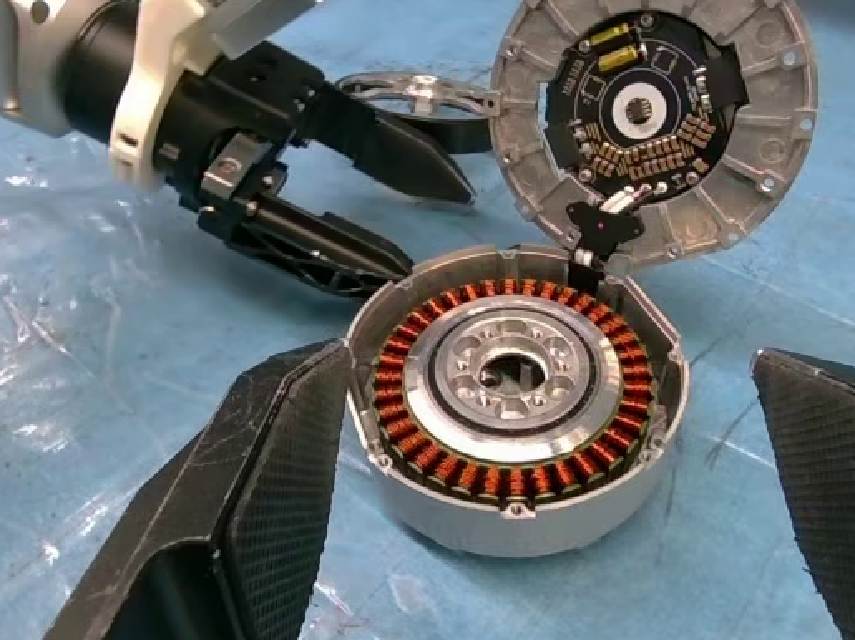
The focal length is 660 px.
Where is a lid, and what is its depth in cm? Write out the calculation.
Location: (656, 70)
Edge pixels: (507, 178), (805, 24)
Span in the image = √((805 − 507)² + (178 − 24)²) = 335 px
True span ≈ 9.2 cm
Distance from the camera = focal length × true span / span in the image = 660 × 9.2 / 335 = 18.1 cm
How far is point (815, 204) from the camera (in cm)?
27.4
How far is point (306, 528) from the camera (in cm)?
8.1
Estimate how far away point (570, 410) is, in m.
0.172
